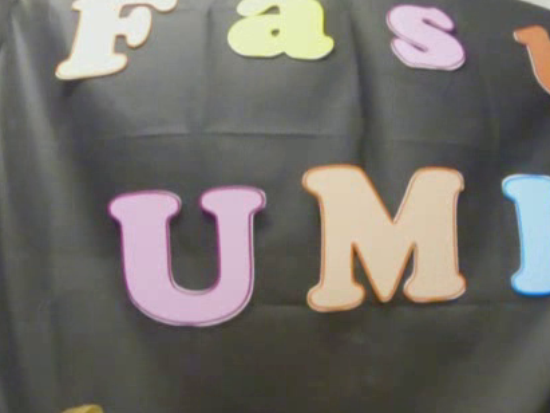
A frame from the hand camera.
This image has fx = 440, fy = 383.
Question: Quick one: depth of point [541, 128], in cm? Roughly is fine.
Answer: ~97 cm

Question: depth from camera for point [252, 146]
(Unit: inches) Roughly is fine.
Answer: ~34 in

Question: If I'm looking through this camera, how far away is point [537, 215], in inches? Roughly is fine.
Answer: ~36 in

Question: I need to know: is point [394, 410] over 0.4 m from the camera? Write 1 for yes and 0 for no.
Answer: 1

